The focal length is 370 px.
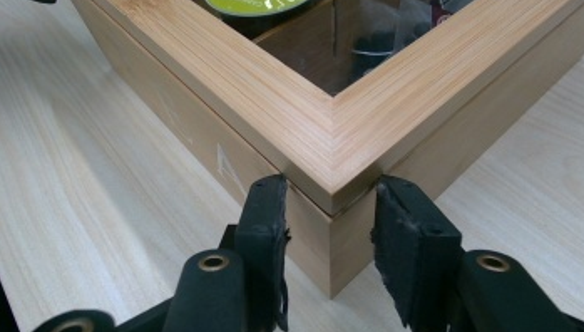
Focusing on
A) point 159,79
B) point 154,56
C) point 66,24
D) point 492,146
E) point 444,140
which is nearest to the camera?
point 444,140

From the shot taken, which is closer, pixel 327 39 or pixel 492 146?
pixel 327 39

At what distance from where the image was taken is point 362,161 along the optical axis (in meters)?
0.083

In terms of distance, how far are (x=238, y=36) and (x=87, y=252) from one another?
0.458 ft

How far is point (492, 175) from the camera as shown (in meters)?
0.190

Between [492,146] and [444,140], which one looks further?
[492,146]

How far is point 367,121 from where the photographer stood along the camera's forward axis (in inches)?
3.51

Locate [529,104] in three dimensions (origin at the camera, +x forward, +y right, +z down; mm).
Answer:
(207, 137, -35)

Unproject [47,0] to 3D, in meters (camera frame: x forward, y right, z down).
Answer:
(0.211, -0.139, -0.094)

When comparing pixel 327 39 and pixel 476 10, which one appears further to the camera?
pixel 327 39

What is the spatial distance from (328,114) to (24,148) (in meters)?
0.227

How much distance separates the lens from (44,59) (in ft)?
0.938

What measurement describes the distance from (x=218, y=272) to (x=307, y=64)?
13.6 cm

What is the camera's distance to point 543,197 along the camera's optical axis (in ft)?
0.588

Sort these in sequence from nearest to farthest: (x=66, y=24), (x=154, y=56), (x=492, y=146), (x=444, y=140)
(x=444, y=140) → (x=154, y=56) → (x=492, y=146) → (x=66, y=24)

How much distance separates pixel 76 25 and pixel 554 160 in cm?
36.2

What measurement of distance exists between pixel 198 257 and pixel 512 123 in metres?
0.202

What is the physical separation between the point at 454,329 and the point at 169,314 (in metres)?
0.054

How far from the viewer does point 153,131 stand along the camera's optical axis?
23.0 centimetres

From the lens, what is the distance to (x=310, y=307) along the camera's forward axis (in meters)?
0.158

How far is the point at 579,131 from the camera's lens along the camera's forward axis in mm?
201

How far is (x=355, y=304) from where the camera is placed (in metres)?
0.157

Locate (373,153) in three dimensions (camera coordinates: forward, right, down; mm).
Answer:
(84, 19, -3)
